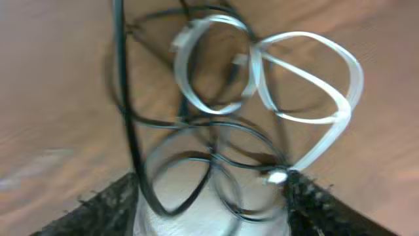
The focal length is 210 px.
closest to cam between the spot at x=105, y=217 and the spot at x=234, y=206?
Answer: The spot at x=105, y=217.
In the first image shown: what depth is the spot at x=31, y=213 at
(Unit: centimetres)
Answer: 22.3 cm.
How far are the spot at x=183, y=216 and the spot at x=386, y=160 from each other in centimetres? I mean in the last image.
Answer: 24.1 cm.
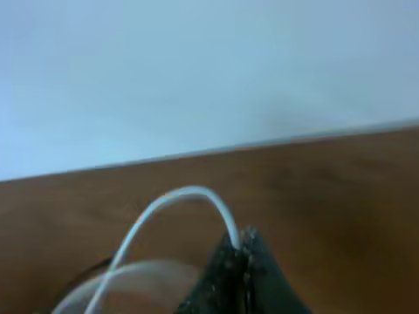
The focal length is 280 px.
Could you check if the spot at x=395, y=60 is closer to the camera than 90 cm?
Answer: Yes.
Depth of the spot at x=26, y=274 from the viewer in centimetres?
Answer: 49.3 cm.
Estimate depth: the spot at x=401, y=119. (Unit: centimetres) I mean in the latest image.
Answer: 49.9 cm.
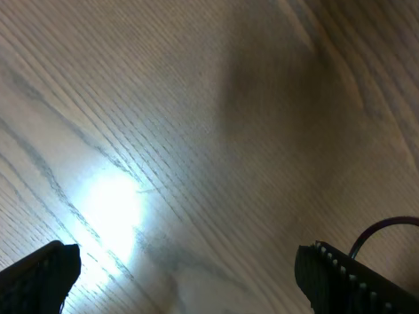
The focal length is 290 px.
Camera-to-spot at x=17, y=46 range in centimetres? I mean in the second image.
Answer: 41.1 cm.
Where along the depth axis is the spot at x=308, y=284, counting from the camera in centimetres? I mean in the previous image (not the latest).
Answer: 38.0 cm.
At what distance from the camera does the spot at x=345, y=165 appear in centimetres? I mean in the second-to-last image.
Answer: 48.3 cm.
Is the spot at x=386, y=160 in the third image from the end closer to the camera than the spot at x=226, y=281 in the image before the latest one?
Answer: No.
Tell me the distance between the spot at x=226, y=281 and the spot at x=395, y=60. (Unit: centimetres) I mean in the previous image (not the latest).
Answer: 47.6 cm.
